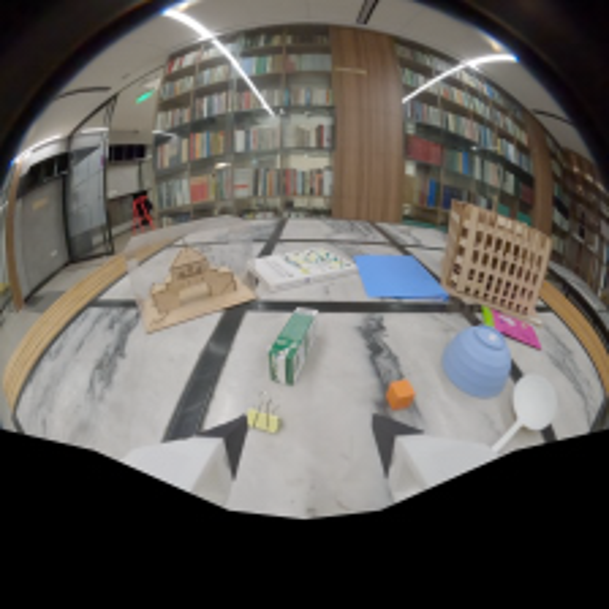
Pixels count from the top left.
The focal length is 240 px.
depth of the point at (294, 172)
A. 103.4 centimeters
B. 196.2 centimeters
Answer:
B
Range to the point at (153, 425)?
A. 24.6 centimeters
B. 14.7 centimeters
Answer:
A
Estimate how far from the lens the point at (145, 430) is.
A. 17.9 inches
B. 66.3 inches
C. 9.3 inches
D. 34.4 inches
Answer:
C
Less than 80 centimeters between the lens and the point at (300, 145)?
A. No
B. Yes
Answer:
A
